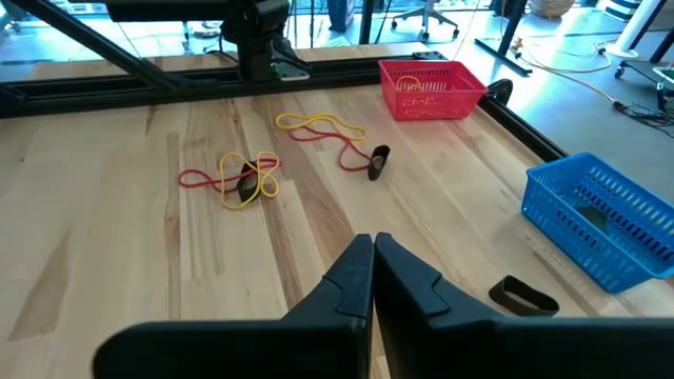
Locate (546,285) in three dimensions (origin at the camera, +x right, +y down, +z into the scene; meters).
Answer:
(0.203, 0.097, 0.341)

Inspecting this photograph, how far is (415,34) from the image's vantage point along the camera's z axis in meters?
3.324

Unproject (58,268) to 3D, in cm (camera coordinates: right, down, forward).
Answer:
(-26.1, 7.3, 31.0)

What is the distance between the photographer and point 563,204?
34.8 cm

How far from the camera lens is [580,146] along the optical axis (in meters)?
2.100

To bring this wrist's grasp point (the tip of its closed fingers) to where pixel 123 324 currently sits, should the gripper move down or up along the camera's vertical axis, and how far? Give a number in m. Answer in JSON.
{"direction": "down", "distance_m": 0.093}

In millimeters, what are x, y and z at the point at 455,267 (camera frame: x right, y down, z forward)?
(114, 80, 348)

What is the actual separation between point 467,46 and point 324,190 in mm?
3310

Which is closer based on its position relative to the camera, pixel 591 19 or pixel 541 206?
pixel 541 206

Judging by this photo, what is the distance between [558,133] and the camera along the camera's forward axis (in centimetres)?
219.7

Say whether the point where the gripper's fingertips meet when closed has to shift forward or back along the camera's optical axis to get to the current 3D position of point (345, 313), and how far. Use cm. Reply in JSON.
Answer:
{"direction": "back", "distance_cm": 5.0}

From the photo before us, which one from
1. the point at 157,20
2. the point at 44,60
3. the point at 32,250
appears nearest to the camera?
the point at 32,250

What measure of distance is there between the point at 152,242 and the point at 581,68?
374.5 centimetres

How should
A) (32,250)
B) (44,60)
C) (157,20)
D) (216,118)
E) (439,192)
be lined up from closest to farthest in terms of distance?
(32,250) → (439,192) → (216,118) → (157,20) → (44,60)

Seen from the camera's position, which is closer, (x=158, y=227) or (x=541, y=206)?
(x=158, y=227)

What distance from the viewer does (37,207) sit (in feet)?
1.178

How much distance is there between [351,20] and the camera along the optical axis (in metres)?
3.222

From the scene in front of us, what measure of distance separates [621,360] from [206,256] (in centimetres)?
34.3

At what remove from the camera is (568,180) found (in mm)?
424

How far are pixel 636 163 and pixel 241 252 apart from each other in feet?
8.195

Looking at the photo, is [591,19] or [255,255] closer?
[255,255]

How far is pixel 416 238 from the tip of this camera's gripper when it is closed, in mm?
274

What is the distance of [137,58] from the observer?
0.481 metres

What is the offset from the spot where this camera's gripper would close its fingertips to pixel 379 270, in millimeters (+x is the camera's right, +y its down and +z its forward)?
(-2, 1, -24)

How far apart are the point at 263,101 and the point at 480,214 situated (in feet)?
1.224

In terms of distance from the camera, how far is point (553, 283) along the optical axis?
343 millimetres

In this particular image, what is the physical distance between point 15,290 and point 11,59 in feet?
9.815
